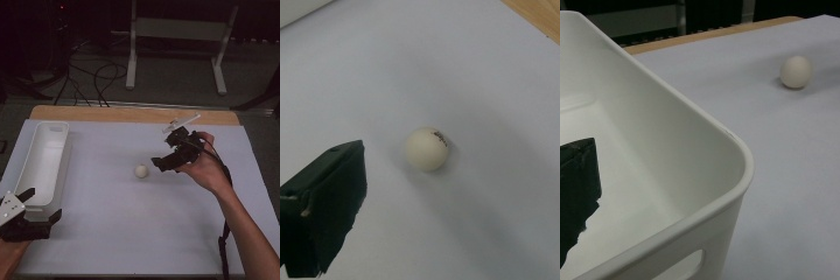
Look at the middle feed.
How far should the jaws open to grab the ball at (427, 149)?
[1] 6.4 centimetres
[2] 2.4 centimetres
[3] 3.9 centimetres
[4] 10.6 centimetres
[3] 3.9 centimetres
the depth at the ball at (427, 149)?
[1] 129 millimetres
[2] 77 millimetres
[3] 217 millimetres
[3] 217 millimetres
